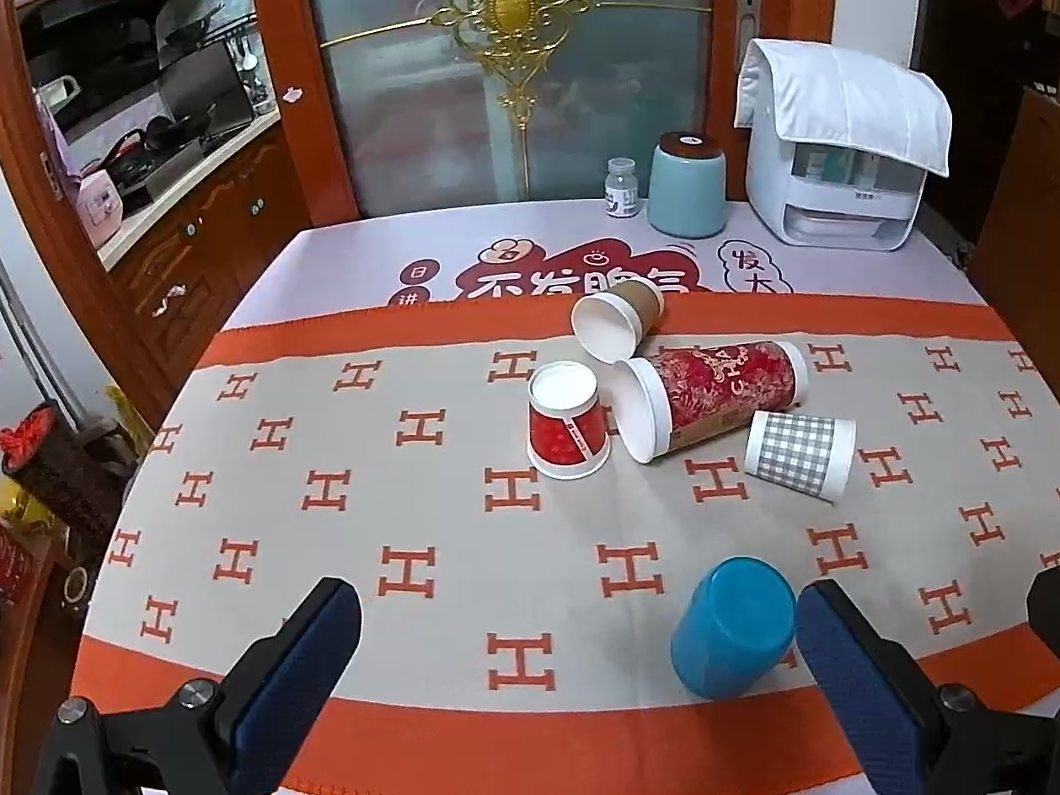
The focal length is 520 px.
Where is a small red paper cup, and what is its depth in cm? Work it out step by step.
Pixel: (567, 423)
Opposite edges: (569, 361), (569, 479)
Apparent size = 479 - 361 = 118 px
True size: about 10.0 cm
Depth = focal length * true size / apparent size = 520 * 10.0 / 118 = 44.1 cm
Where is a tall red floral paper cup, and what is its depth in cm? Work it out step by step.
Pixel: (675, 400)
Opposite edges: (692, 348), (724, 432)
Apparent size = sqrt((724 - 692)^2 + (432 - 348)^2) = 90 px
True size: about 7.6 cm
Depth = focal length * true size / apparent size = 520 * 7.6 / 90 = 43.9 cm
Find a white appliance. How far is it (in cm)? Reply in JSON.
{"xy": [848, 130], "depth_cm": 51.6}
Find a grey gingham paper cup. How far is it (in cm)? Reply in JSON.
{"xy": [806, 453], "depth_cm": 38.5}
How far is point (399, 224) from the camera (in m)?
0.791
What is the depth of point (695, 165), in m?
0.619
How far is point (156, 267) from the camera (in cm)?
115.4
